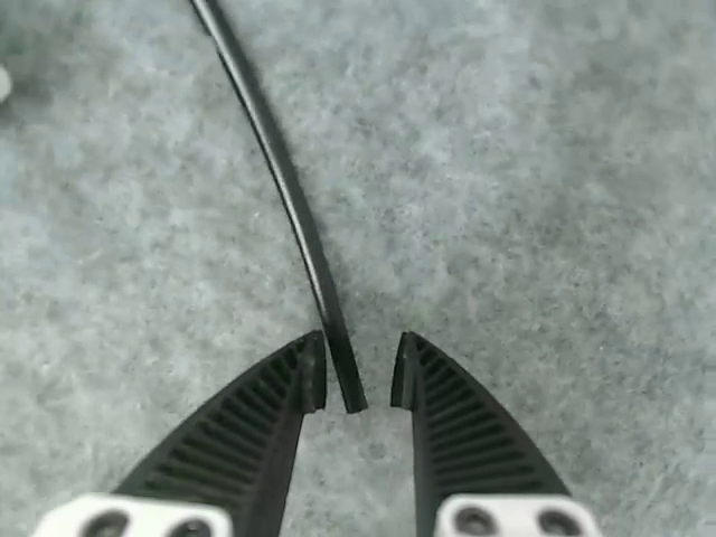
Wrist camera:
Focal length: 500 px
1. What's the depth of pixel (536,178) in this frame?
13.3 cm.
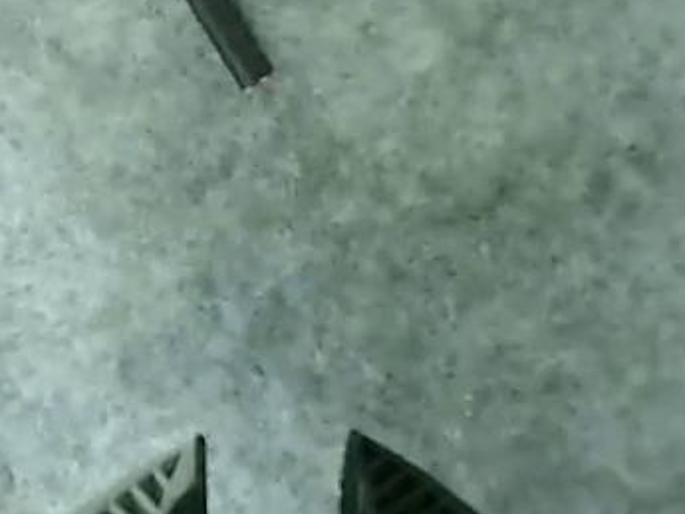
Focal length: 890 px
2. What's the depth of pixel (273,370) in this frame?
13.6 cm.
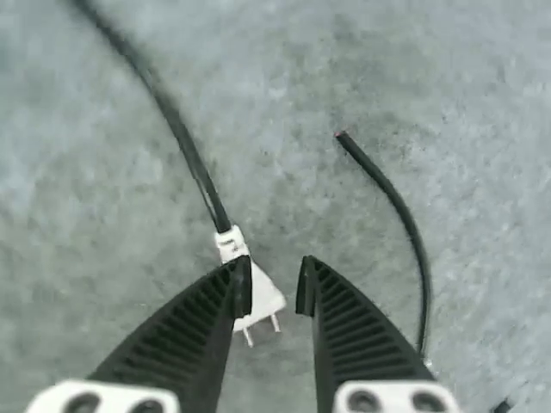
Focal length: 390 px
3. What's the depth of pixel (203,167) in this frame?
14.5 cm.
